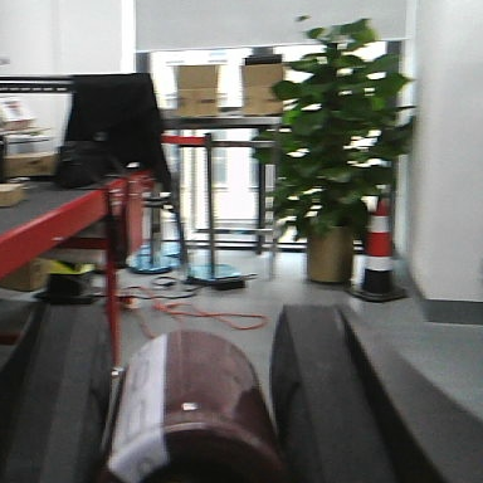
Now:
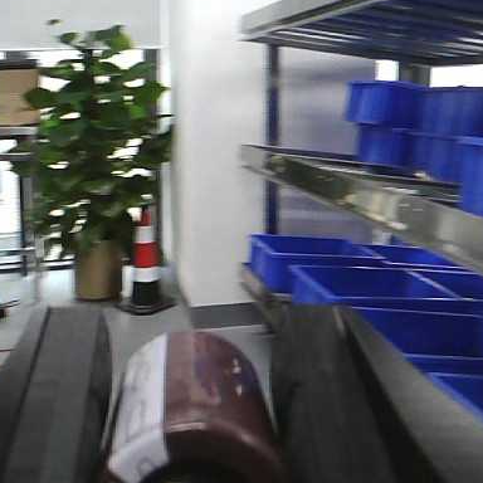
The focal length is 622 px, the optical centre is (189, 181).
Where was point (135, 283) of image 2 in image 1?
[366, 271]
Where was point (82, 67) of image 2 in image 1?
[326, 60]
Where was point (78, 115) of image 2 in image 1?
[319, 106]
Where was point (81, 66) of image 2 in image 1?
[325, 59]
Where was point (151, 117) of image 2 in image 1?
[391, 109]
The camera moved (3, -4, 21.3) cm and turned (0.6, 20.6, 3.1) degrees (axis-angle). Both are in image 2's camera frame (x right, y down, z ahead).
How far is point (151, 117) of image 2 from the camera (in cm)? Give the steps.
Same point in image 1: (391, 109)
Lens distortion: small
With the camera's turn undone = (391, 109) rotated by (-0.6, -20.6, -3.1) degrees = (157, 114)
Shift in x = 157 − 151 = 6 px, too small to triangulate
Estimated depth ≈ 348.8 cm
